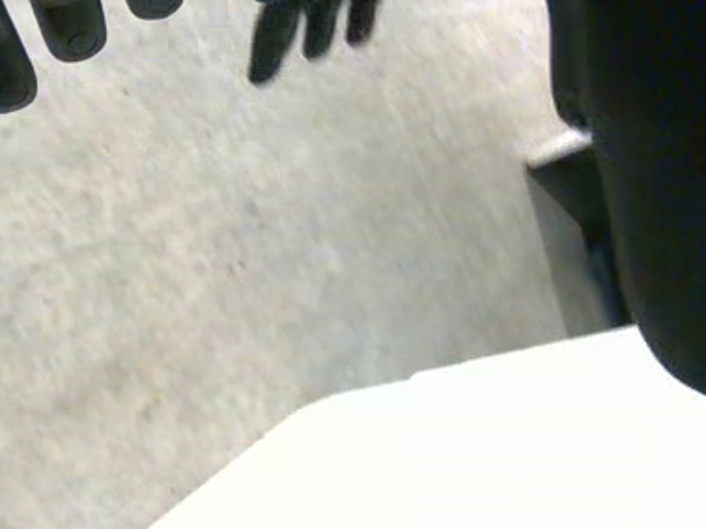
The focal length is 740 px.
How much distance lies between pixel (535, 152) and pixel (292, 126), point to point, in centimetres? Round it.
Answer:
About 92 cm apart.
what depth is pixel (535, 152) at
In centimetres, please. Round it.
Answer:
The camera is 188 cm from pixel (535, 152).
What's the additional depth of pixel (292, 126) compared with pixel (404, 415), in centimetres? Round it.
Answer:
Roughly 38 cm.
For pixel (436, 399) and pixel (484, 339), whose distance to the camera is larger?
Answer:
I'd go with pixel (484, 339).
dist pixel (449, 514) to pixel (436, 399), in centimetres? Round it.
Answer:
Approximately 27 cm.
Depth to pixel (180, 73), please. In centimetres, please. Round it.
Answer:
98 cm, roughly.
